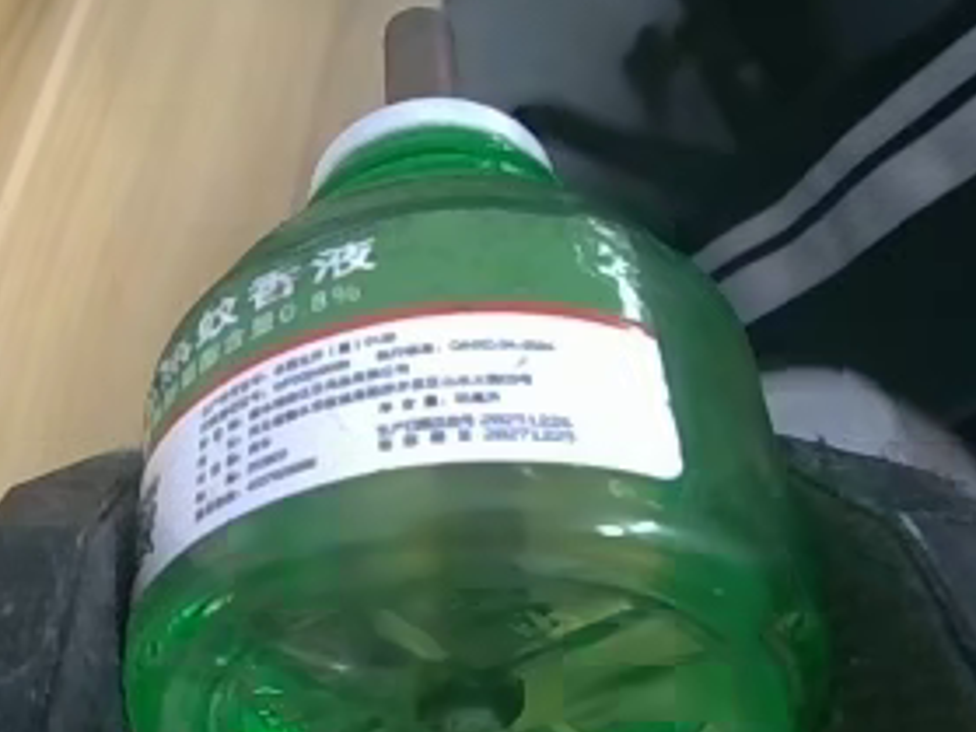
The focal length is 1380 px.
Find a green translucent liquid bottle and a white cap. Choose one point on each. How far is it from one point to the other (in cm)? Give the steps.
Green translucent liquid bottle: pixel (474, 604), depth: about 7.5 cm
White cap: pixel (421, 113), depth: about 11.0 cm
Offset across the image: about 3.3 cm
Depth offset = 11.0 - 7.5 = 3.5 cm
Distance = sqrt(offset across the image^2 + depth offset^2) = sqrt(3.3^2 + 3.5^2) = 4.8 cm
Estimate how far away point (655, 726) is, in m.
0.084
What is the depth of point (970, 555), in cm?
7.3
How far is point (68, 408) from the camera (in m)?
0.320
